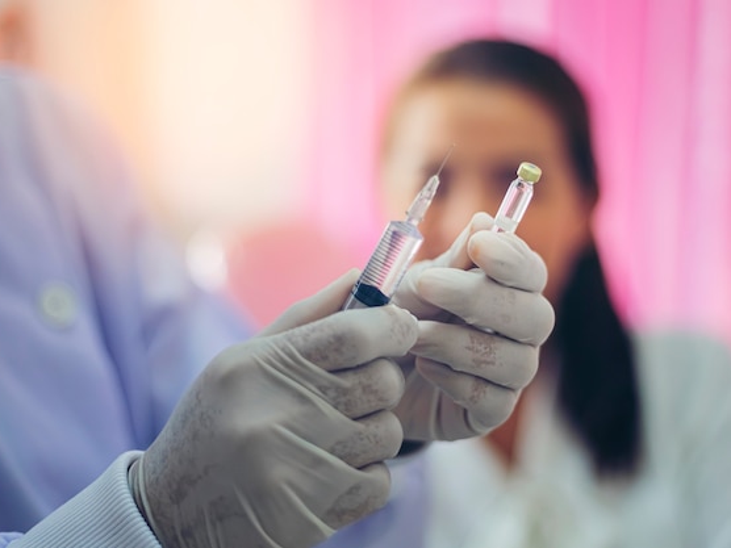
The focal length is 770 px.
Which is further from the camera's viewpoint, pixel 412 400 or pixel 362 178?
pixel 362 178

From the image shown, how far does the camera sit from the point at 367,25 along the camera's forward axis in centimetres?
99

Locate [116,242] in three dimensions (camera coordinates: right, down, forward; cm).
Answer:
(-20, -2, 61)

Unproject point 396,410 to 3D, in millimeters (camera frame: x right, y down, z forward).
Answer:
(19, 83, 468)

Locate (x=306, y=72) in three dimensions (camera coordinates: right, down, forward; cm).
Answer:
(-8, -27, 104)

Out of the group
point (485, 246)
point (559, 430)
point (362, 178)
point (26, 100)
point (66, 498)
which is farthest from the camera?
point (362, 178)

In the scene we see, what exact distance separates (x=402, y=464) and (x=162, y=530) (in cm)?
18

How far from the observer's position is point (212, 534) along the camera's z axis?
0.39 meters

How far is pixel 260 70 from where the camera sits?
1055 millimetres

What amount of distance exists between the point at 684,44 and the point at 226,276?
61 centimetres

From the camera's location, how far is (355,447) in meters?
0.40

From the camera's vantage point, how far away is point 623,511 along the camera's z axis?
80cm

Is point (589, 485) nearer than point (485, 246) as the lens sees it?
No

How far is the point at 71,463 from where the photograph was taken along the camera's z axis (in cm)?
51

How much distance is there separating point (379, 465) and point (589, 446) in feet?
1.46

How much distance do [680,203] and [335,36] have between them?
48 centimetres

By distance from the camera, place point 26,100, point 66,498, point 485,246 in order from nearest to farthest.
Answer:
point 485,246 → point 66,498 → point 26,100

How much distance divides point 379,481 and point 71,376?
0.80 ft

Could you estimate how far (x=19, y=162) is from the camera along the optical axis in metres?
0.59

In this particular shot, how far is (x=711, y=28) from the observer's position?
0.81 metres

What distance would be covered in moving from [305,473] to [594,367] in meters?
0.49

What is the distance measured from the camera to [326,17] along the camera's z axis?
1.00m

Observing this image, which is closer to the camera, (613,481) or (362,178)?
(613,481)
